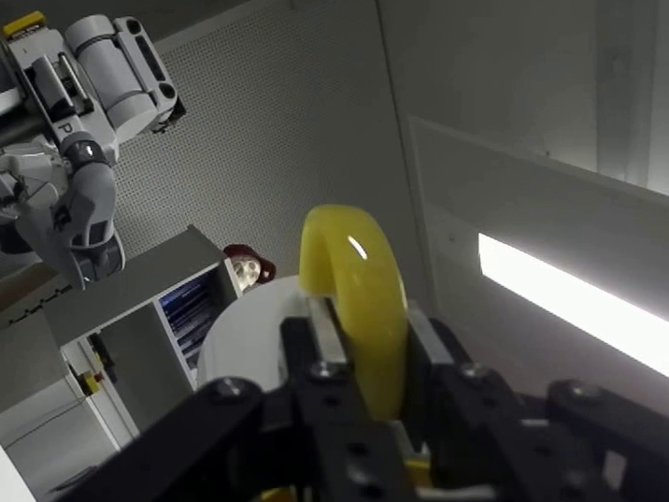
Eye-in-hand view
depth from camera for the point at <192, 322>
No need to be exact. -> Approximately 103 inches
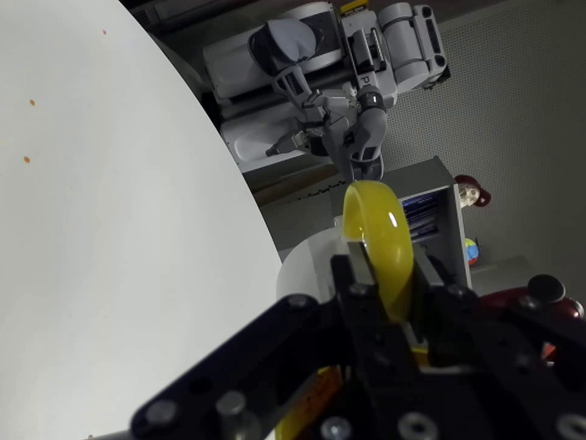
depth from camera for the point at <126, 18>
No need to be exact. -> Approximately 20 inches
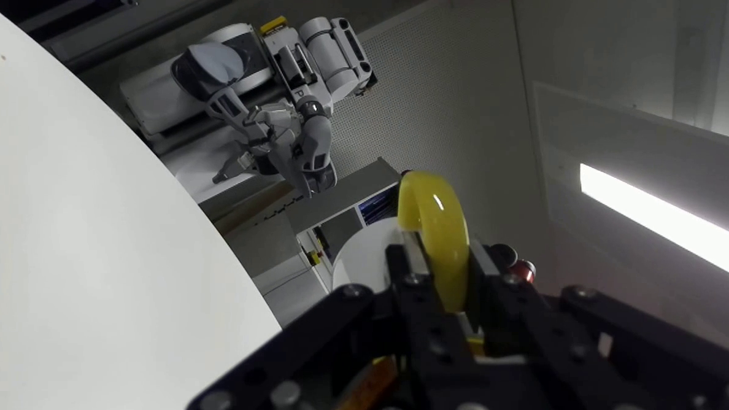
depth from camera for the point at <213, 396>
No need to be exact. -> Approximately 3 inches
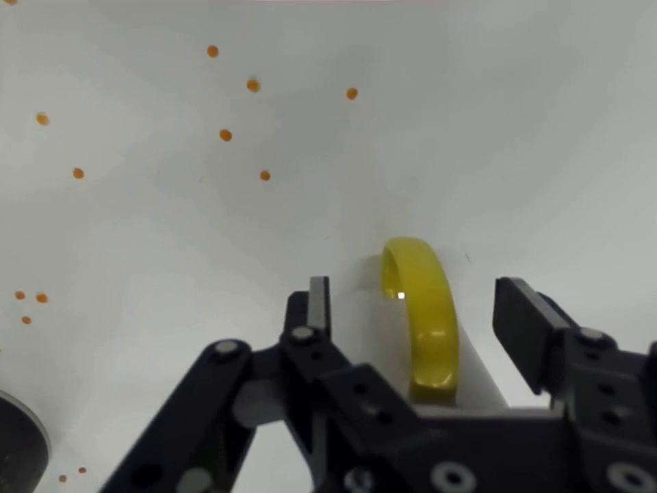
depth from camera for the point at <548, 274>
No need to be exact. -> Approximately 9 inches
